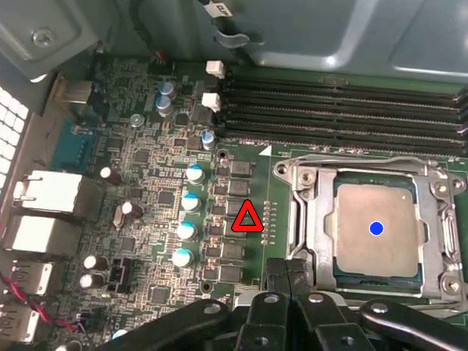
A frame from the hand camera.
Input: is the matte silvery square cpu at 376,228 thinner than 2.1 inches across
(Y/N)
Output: Y
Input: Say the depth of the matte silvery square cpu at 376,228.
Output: 6.9 inches
